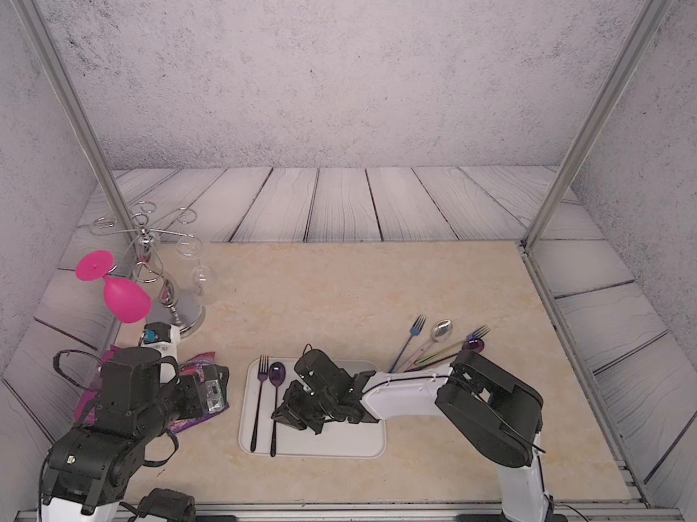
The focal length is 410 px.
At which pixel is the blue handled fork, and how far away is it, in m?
(416, 328), 1.047 m
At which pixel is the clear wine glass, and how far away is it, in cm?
(207, 287), 95.9 cm
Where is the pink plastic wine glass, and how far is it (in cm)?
(127, 300), 87.8 cm
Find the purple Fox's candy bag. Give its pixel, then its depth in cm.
(192, 364), 95.5 cm
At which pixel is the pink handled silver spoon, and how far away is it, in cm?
(441, 330), 101.7 cm
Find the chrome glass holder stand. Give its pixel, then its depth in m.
(172, 276), 0.995 m
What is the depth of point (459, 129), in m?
0.996
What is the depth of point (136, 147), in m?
1.031
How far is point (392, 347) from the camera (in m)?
1.009
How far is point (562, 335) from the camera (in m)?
1.063
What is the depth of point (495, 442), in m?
0.496
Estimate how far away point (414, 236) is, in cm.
126.5
